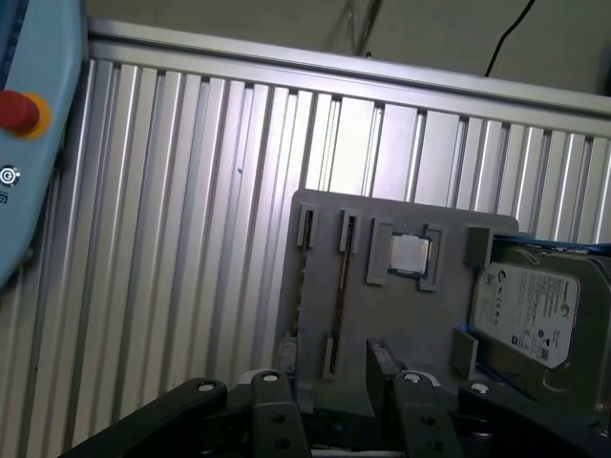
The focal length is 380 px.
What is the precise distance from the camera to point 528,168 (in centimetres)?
34.3

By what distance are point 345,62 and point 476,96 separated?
124 mm

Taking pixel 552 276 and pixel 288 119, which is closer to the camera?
pixel 552 276

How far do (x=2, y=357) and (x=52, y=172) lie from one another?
0.174 meters

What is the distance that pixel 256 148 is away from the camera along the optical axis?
33.8 centimetres

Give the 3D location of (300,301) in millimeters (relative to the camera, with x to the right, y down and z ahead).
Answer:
(-5, 60, 334)

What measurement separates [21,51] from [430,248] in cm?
36.7

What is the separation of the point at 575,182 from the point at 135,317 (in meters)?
0.422

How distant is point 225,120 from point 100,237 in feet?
0.502

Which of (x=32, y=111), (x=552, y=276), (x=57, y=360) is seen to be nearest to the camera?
(x=552, y=276)

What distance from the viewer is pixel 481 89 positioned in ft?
1.112

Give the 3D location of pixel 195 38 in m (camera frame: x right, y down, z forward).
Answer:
(-0.098, -0.172, 0.332)

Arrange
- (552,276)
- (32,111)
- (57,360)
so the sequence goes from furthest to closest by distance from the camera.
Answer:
(57,360)
(32,111)
(552,276)

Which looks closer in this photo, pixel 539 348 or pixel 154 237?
pixel 539 348

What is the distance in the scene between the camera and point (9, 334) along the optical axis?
0.337 metres

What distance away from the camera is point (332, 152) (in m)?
0.341

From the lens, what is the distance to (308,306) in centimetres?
33.5

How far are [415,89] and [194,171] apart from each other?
213mm

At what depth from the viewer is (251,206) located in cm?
33.8

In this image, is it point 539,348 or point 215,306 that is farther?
point 215,306

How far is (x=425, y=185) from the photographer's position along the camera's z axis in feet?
1.117

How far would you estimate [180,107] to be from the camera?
33.6 cm

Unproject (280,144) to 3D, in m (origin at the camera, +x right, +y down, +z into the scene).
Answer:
(-0.023, -0.079, 0.338)
